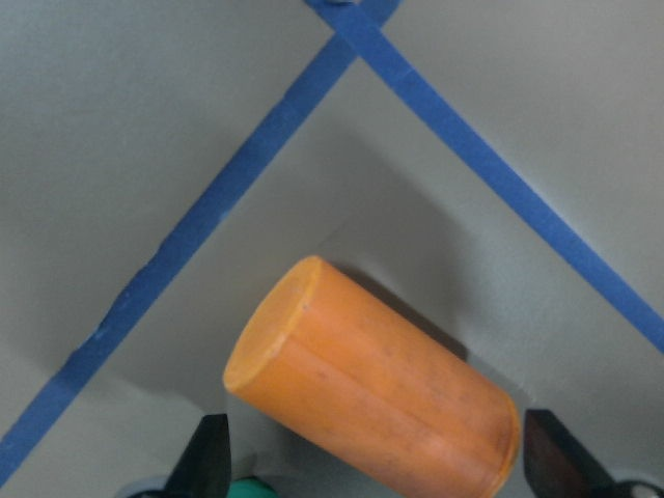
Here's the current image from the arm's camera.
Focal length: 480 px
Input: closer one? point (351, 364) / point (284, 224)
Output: Should be point (351, 364).
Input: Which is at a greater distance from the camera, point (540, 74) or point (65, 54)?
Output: My answer is point (540, 74).
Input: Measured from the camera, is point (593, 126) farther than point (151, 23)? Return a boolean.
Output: true
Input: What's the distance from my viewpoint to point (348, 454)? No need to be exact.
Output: 0.14 metres, roughly.
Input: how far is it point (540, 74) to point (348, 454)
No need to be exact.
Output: Just about 0.14 metres.
